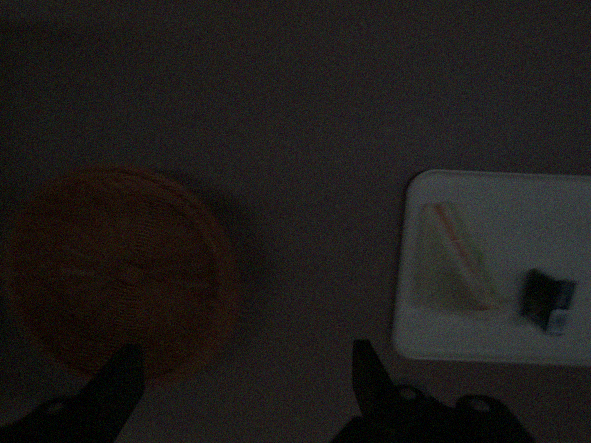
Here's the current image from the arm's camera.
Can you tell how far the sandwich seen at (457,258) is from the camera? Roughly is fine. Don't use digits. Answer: four hundred eighty-four millimetres
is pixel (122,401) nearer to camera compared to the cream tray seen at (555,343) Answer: yep
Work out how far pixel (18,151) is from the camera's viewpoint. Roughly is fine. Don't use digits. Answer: four hundred sixty-six millimetres
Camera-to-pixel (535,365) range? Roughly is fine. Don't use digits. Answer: five hundred ten millimetres
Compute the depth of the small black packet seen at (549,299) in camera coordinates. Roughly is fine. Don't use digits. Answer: four hundred fifty-two millimetres
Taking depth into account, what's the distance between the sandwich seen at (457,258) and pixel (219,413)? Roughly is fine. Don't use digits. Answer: four hundred nine millimetres
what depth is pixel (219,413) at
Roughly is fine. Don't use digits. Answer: five hundred twenty-nine millimetres
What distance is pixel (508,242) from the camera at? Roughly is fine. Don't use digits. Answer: four hundred eighty millimetres
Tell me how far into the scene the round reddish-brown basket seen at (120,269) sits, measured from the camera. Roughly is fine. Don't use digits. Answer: four hundred eighty-one millimetres
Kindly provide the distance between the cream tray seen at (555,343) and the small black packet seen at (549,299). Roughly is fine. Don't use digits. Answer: one hundred one millimetres
